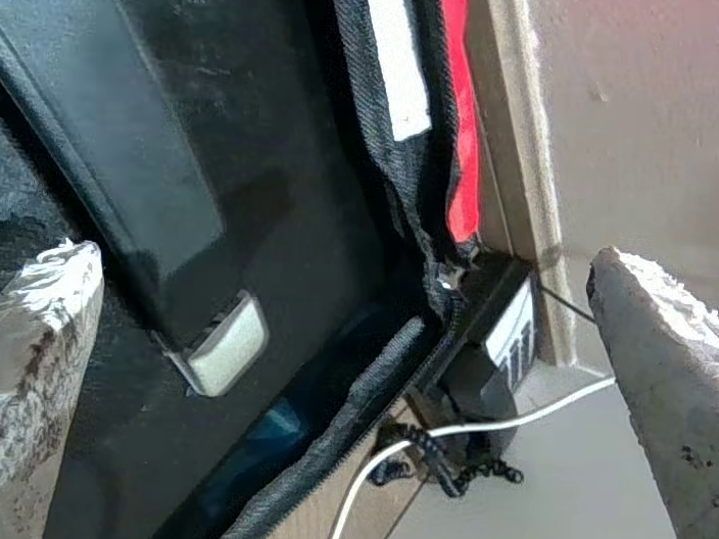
<question>What's the z-distance of the spot at pixel [189, 523] from the camera? (Unit: cm) Roughly is fine.</question>
<answer>21</answer>
<question>Does the spot at pixel [337, 353] appear deeper in the image than the spot at pixel [214, 512]?</question>
<answer>Yes</answer>
<question>How far back from the lens is the spot at pixel [272, 439]? (Unit: cm) Roughly is fine.</question>
<answer>23</answer>
